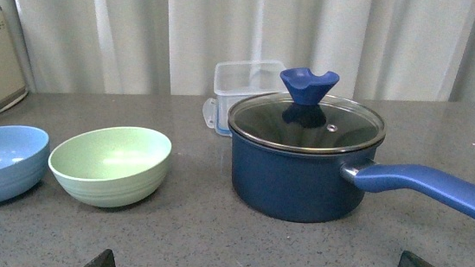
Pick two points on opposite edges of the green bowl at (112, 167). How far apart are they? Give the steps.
Real size ~ 12.4 cm
Edge pixels: (49, 167), (168, 167)
Size in pixels = 168 - 49 = 119 px
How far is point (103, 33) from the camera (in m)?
0.684
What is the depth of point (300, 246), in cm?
32.8
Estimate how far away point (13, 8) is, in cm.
67.1
